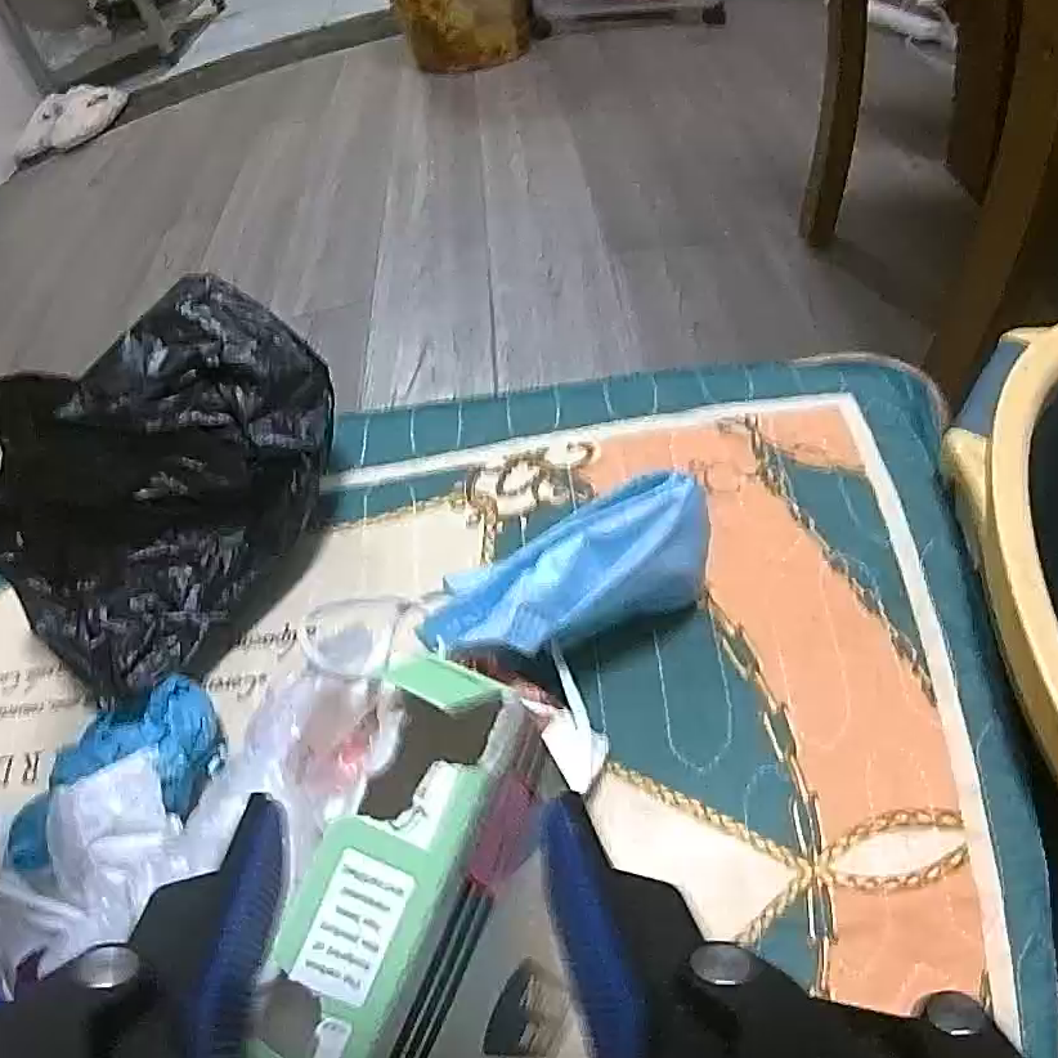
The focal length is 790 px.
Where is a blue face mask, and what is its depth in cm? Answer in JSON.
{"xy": [622, 555], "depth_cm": 21.0}
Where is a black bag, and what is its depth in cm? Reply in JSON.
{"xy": [157, 479], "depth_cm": 26.2}
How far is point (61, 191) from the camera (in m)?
1.233
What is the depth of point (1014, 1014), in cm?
15.0
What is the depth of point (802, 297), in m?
0.613
